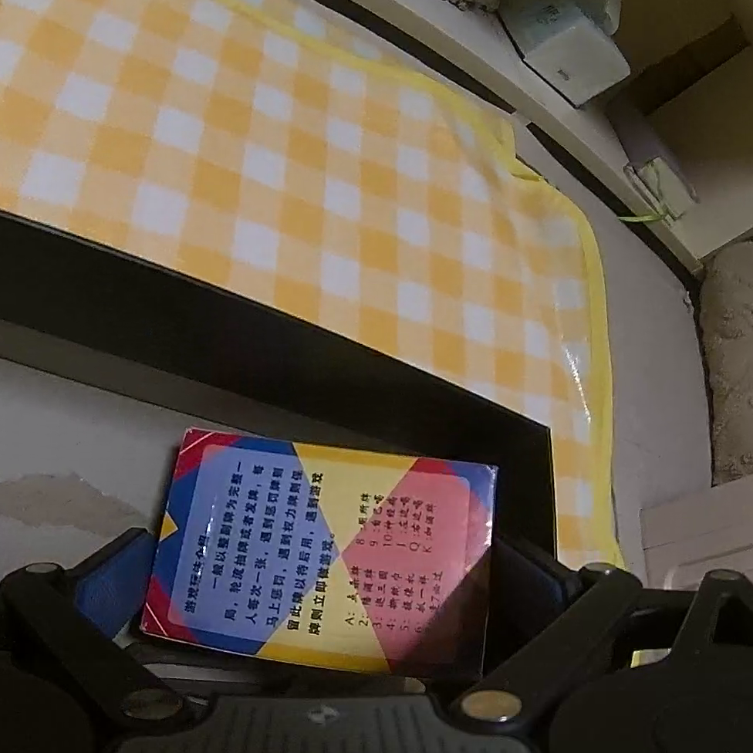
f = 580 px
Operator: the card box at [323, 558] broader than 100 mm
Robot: No.
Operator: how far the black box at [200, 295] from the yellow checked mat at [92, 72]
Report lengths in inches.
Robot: roughly 5.2 in
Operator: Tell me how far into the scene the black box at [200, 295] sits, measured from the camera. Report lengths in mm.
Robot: It's about 120 mm away.
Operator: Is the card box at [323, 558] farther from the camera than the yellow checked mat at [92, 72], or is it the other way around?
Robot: The yellow checked mat is more distant.
